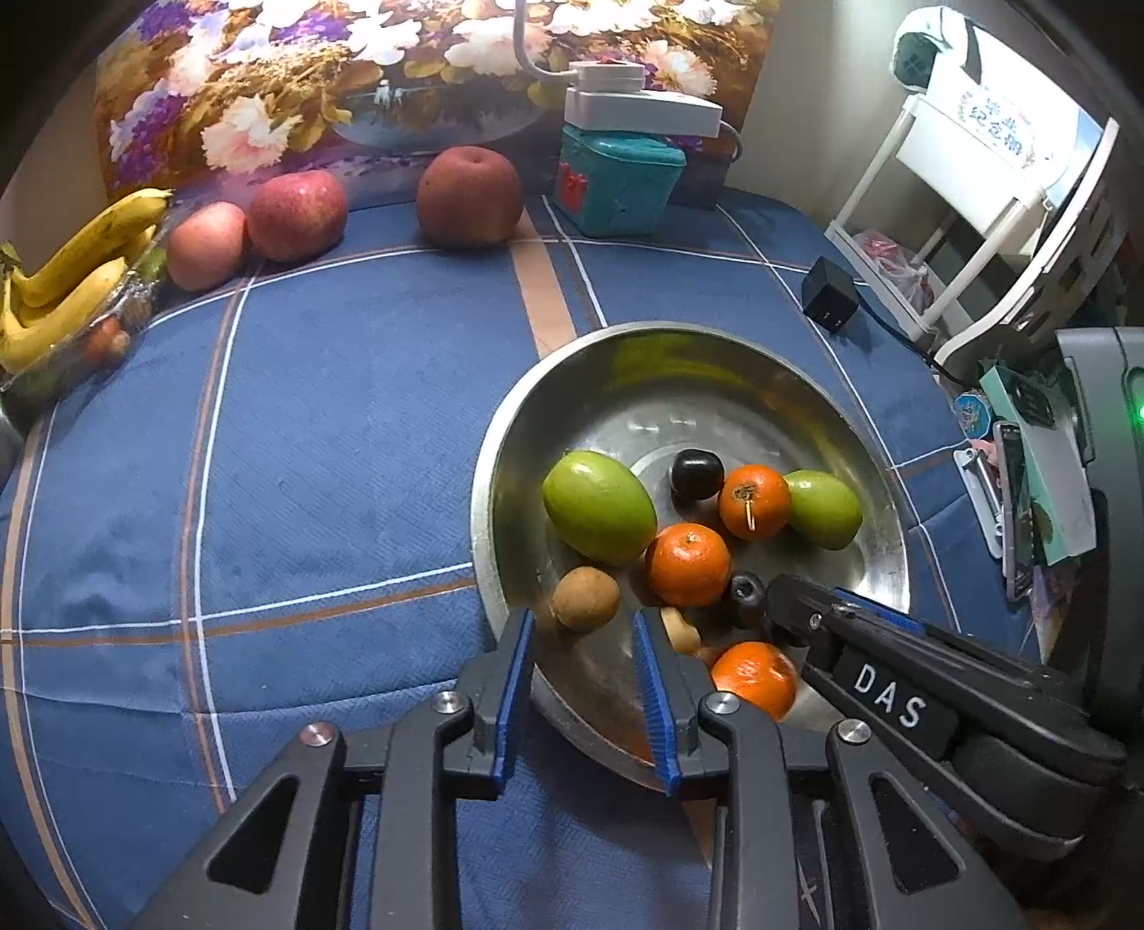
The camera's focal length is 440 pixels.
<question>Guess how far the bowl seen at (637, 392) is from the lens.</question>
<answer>23.2 cm</answer>
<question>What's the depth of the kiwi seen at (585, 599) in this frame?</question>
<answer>16.8 cm</answer>
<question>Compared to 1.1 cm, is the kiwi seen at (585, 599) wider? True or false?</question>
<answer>true</answer>
